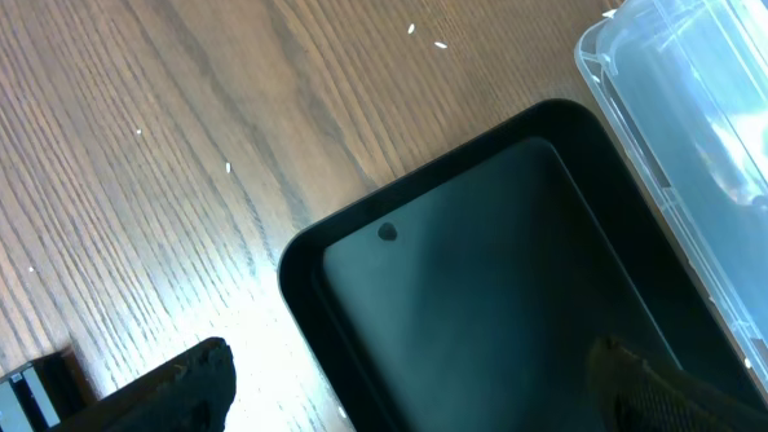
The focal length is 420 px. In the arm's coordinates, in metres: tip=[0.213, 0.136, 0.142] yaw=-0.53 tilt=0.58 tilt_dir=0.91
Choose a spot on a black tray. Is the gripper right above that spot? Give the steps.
Black tray: pixel (455, 285)
Spot straight below the gripper: (384, 297)
Error right in the image ≈ 0.043 m
Error up in the image ≈ 0.008 m
Image right, in the arm's axes = (cos(yaw), sin(yaw)) = (cos(-0.53), sin(-0.53)) = (0.863, -0.506)
Image up, in the arm's axes = (-sin(yaw), cos(yaw)) = (0.506, 0.863)
Move = error right × image right + error up × image up = 0.043 × (0.863, -0.506) + 0.008 × (0.506, 0.863) = (0.041, -0.015) m
New position = tip + move = (0.213, 0.136) + (0.041, -0.015) = (0.254, 0.121) m
Length of the move = √(0.041² + (-0.015)²) = 0.044 m
Lined up (within 0.02 m)? 0.044 ≥ 0.02, so no
